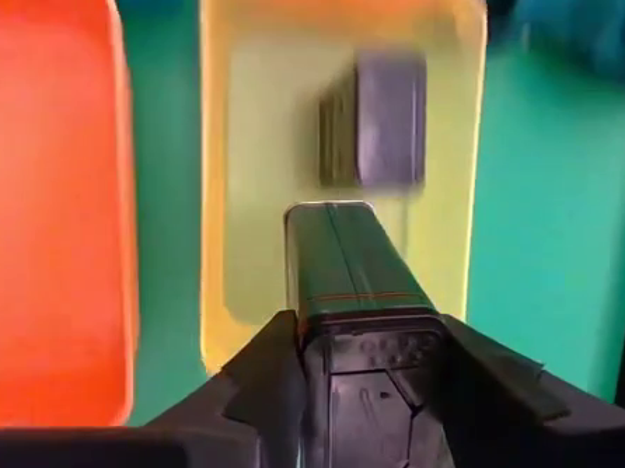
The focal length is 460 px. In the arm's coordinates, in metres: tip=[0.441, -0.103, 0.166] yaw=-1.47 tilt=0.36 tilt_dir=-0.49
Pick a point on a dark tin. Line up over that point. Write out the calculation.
Dark tin: pixel (346, 266)
Where the gripper would land: (368, 331)
Offset right in the picture ≈ -0.006 m
Offset up in the picture ≈ 0.016 m
Picture right, in the arm's axes = (cos(yaw), sin(yaw)) = (cos(-1.47), sin(-1.47)) = (0.101, -0.995)
Picture up, in the arm's axes = (-sin(yaw), cos(yaw)) = (0.995, 0.101)
Move = offset right × picture right + offset up × picture up = -0.006 × (0.101, -0.995) + 0.016 × (0.995, 0.101) = (0.015, 0.008) m
Target = tip + move = (0.441, -0.103) + (0.015, 0.008) = (0.456, -0.095) m
Distance to move = √(0.015² + 0.008²) = 0.017 m
Already lined up (within 0.02 m)? 0.017 < 0.02, so yes
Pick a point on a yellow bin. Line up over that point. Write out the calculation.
Yellow bin: pixel (237, 168)
Where the gripper would land: (368, 331)
Offset right in the picture ≈ -0.027 m
Offset up in the picture ≈ 0.056 m
Picture right, in the arm's axes = (cos(yaw), sin(yaw)) = (cos(-1.47), sin(-1.47)) = (0.101, -0.995)
Picture up, in the arm's axes = (-sin(yaw), cos(yaw)) = (0.995, 0.101)
Move = offset right × picture right + offset up × picture up = -0.027 × (0.101, -0.995) + 0.056 × (0.995, 0.101) = (0.053, 0.033) m
Target = tip + move = (0.441, -0.103) + (0.053, 0.033) = (0.494, -0.070) m
Distance to move = √(0.053² + 0.033²) = 0.062 m
Already lined up (within 0.02 m)? 0.062 ≥ 0.02, so no
